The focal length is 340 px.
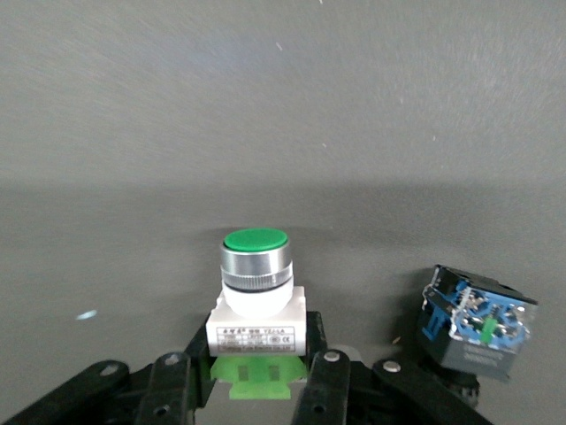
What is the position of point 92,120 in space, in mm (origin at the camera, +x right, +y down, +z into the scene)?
(-85, -42, 149)

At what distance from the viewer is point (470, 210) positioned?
16.4cm

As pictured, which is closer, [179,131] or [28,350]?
[179,131]

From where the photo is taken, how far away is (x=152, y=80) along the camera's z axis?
0.480 ft

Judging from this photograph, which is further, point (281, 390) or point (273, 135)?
point (273, 135)

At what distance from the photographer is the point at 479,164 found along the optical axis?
6.28 inches

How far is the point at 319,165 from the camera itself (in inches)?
6.18

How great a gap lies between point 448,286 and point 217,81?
0.139 m

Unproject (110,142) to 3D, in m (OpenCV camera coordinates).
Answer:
(-0.078, -0.033, 0.152)

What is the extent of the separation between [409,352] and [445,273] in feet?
0.164

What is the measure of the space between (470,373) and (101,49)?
21.1cm

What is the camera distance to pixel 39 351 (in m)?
0.173

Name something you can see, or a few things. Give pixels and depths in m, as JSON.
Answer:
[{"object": "green-capped button", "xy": [256, 283], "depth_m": 0.125}]

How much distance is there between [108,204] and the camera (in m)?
0.158

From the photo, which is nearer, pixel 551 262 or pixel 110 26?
pixel 110 26

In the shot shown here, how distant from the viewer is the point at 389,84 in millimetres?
150

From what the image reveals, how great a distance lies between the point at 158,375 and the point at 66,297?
91 millimetres

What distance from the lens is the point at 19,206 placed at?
0.156 m
